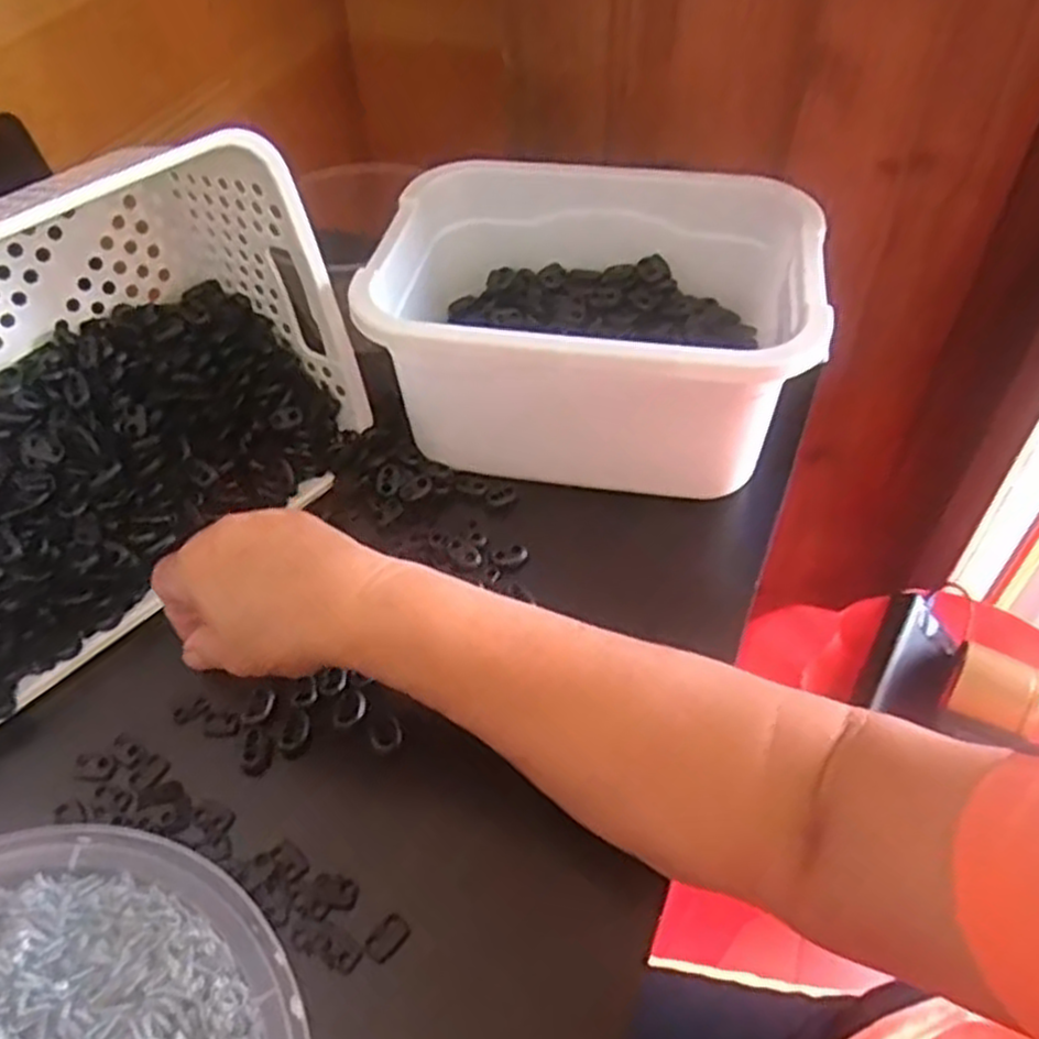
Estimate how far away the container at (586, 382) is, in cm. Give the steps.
Edge pixels: (350, 316), (833, 316)
True size ≈ 29.1 cm
Size in pixels = 833 - 350 = 483 px
Focal length ≈ 850 px
Distance from the camera = focal length · true size / size in pixels = 850 · 29.1 / 483 = 51.2 cm
